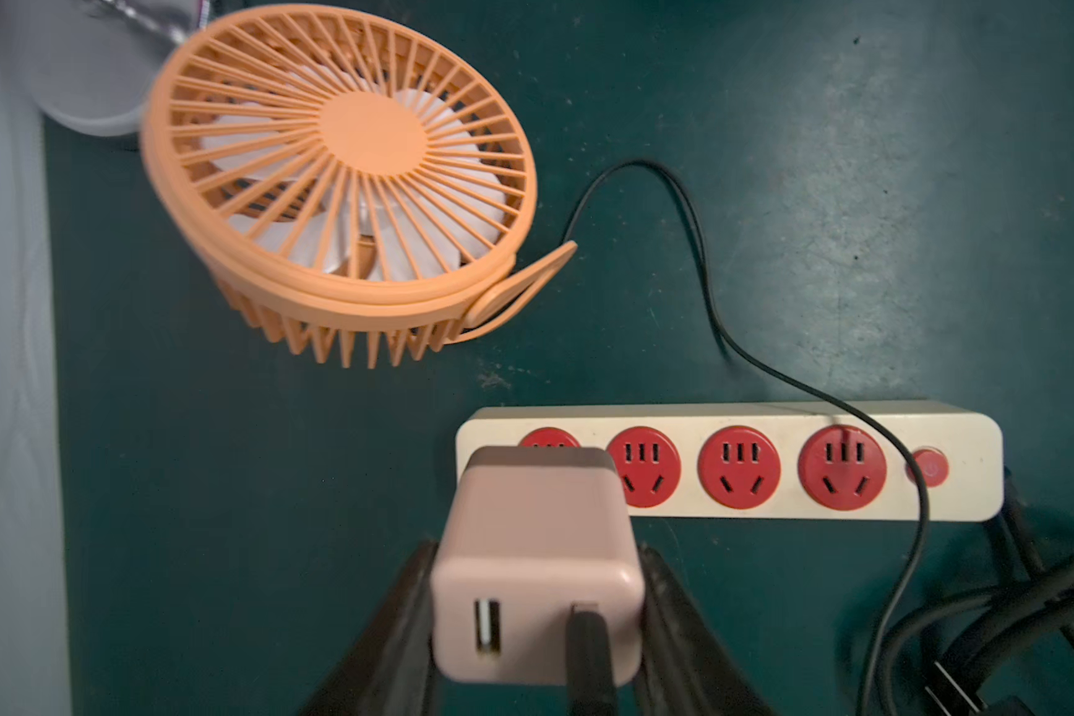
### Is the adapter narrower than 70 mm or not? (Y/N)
Y

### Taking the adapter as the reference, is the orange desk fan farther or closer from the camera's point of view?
farther

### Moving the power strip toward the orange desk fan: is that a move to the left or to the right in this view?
left

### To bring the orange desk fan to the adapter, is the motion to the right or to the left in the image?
right

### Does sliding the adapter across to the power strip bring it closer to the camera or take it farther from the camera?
farther

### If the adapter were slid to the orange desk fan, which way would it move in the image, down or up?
up

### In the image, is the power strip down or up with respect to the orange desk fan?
down

